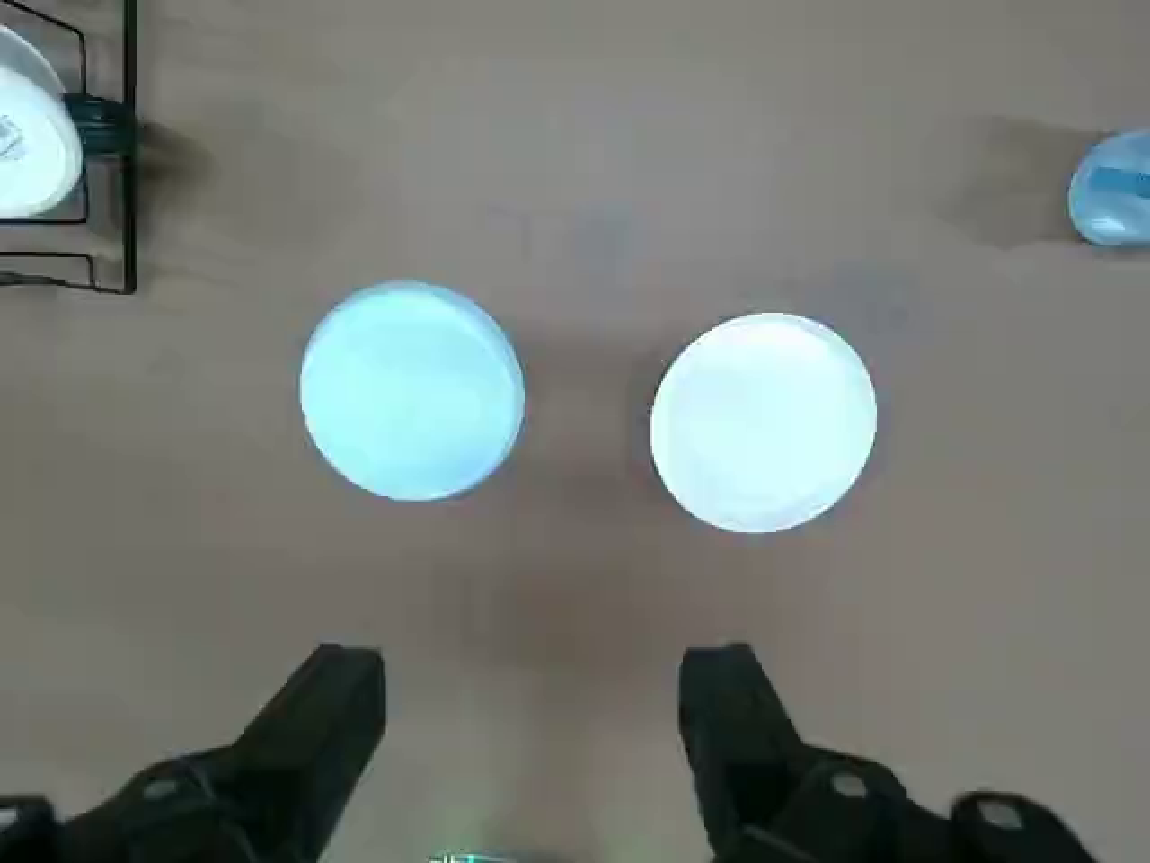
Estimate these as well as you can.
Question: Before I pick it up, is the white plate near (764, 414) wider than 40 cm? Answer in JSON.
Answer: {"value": false}

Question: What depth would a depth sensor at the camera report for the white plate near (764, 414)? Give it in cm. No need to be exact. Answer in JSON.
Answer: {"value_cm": 57}

